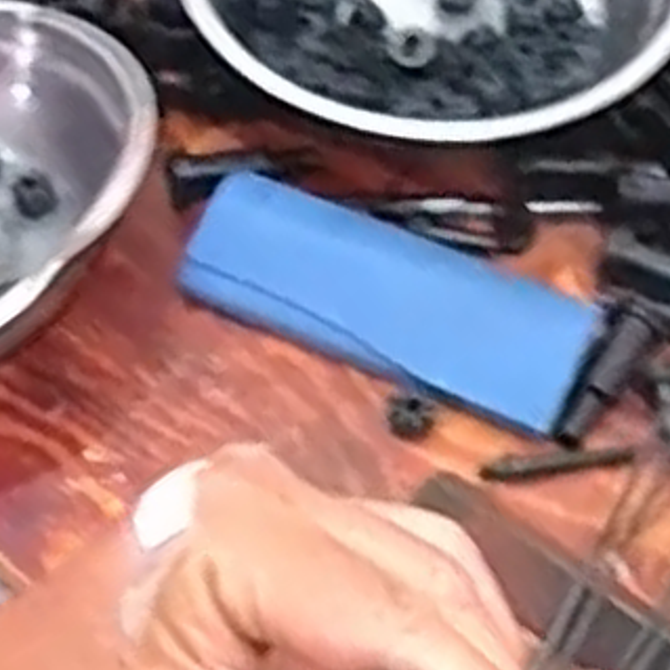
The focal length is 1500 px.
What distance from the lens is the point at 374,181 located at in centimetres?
66.6

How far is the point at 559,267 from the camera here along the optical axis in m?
0.647

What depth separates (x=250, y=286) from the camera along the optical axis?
0.610m

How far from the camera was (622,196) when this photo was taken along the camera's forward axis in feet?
2.066

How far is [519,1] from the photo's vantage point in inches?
27.51

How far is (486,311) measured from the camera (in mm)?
611

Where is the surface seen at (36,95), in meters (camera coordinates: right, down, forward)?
(-0.133, -0.107, 0.658)

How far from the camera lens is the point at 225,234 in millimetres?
619

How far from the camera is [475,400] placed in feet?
1.917

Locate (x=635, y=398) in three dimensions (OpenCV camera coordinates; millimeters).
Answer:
(116, 24, 592)

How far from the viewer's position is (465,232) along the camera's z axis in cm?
64.6
